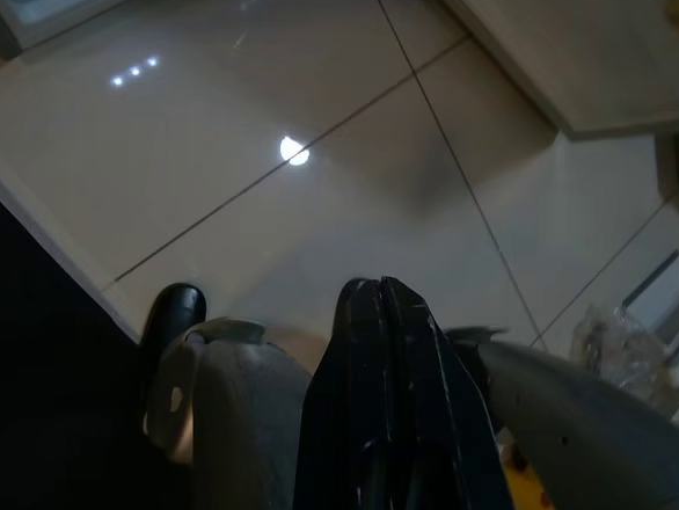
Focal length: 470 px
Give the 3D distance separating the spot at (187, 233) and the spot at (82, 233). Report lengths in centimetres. 12.1 centimetres
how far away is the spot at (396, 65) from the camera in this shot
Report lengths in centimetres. 72.8 centimetres
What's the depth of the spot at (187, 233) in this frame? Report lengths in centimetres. 61.1 centimetres
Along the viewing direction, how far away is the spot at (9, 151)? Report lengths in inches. 19.9 inches
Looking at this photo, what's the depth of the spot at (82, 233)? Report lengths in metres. 0.547 metres
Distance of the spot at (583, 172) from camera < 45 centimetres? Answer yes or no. No
